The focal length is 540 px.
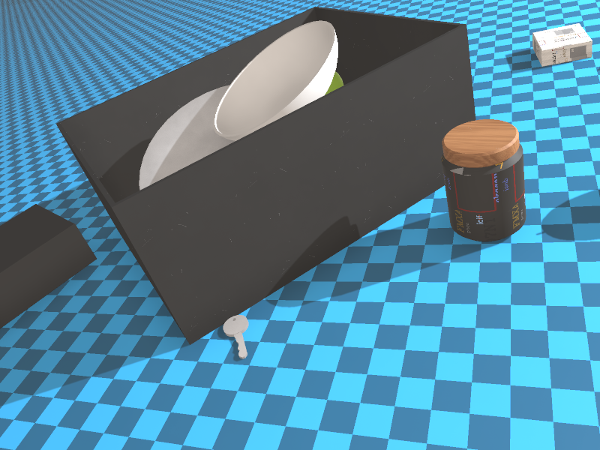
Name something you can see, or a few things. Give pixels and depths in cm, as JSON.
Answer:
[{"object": "bowl", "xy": [279, 80], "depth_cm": 68.2}, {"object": "box", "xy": [562, 45], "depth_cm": 80.0}, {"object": "jar", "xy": [484, 179], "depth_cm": 49.3}, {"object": "key", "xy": [236, 331], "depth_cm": 53.1}]

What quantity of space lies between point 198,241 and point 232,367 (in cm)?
12.1

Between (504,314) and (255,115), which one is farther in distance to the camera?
(255,115)

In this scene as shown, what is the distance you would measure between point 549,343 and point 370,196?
235 mm

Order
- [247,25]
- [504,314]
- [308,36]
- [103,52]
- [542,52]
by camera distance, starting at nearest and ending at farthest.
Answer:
1. [504,314]
2. [308,36]
3. [542,52]
4. [247,25]
5. [103,52]

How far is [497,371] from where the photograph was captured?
0.420 metres

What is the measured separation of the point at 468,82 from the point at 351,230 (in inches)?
8.22

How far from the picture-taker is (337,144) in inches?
21.13

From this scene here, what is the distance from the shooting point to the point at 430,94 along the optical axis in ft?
1.885

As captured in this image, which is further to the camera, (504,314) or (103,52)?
(103,52)

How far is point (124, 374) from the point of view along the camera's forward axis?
1.739 ft

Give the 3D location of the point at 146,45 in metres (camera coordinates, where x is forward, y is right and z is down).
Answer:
(1.680, -0.477, -0.558)

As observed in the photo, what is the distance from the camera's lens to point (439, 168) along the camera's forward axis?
62.4cm

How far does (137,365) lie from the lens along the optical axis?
53.5 cm

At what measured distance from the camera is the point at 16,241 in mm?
694

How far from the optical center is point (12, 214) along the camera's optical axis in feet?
3.011

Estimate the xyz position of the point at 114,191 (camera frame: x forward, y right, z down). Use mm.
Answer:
(744, -255, -46)

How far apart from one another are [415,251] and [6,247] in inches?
19.99
